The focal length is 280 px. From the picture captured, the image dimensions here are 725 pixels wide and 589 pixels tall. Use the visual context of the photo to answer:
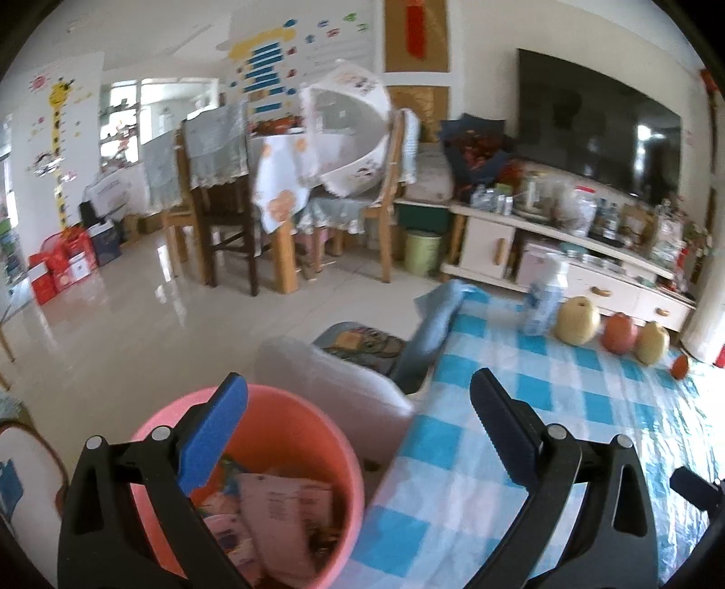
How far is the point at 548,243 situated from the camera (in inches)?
45.41

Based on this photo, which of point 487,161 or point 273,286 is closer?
point 487,161

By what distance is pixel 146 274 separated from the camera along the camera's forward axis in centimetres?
161.2

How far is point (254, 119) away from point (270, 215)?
4.621 ft

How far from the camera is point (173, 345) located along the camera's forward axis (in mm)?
1004

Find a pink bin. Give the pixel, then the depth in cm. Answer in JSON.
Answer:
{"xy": [281, 458], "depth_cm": 26.0}

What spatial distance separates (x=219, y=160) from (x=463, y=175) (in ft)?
3.789

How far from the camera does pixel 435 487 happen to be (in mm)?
197

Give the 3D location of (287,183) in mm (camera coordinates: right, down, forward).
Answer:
(-306, -483, 1097)

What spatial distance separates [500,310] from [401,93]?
60.01 inches

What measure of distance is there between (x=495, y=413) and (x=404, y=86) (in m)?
1.795

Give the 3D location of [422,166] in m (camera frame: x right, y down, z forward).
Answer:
(0.350, -0.708, 1.386)

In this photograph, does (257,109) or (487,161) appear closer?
(487,161)

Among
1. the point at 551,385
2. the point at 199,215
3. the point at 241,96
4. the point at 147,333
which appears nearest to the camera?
the point at 551,385

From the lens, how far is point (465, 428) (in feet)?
0.828

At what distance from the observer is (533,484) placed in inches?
2.04

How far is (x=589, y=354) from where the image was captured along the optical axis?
1.109ft

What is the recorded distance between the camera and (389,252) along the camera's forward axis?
4.673ft
